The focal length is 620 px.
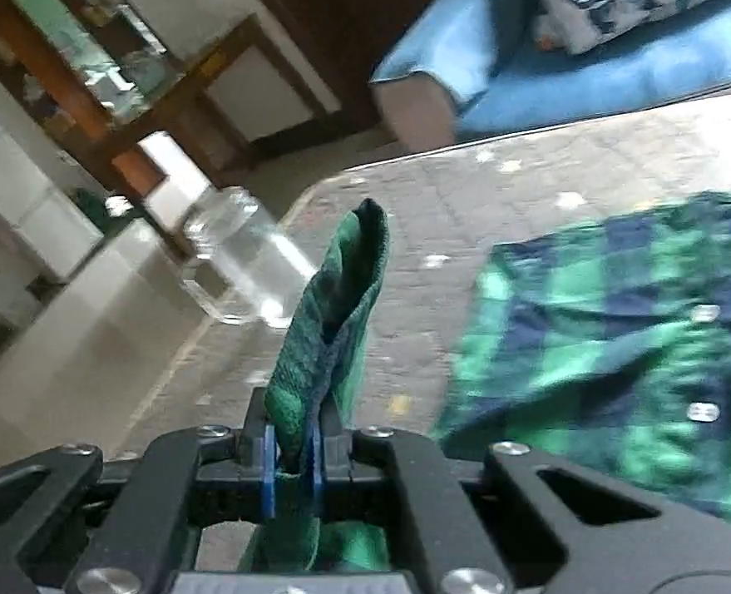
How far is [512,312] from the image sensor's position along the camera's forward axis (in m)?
0.461

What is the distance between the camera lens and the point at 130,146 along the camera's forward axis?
2643 mm

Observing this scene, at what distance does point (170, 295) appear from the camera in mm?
3054

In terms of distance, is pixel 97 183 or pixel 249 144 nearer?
pixel 249 144

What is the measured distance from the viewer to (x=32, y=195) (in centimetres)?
427.2

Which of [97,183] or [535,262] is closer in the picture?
[535,262]

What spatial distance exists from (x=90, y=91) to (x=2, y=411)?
2.711 metres

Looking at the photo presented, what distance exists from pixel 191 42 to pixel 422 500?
11.101 ft

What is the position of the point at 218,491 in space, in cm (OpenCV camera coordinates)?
(-2.2, 3.1, 9.1)

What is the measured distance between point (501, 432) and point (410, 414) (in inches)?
3.68

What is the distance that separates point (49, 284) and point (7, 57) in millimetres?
1968

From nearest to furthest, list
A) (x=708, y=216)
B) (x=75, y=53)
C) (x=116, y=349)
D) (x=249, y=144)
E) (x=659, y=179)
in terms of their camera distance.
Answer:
(x=708, y=216)
(x=659, y=179)
(x=116, y=349)
(x=249, y=144)
(x=75, y=53)

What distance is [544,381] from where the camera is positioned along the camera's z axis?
394 millimetres

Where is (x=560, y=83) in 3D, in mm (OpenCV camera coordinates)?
(479, -498, 1364)

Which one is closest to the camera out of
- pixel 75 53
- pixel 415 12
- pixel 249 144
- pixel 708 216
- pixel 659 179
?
pixel 708 216

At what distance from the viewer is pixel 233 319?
0.739 metres

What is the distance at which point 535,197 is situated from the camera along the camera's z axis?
0.557 m

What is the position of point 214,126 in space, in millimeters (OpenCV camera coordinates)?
(-855, -980, 3368)

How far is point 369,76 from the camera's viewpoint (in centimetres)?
285.4

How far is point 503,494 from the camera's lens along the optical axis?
8.7 cm

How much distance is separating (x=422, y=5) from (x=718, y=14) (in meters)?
1.528

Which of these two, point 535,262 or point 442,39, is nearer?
point 535,262

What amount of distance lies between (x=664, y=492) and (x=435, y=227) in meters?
0.387
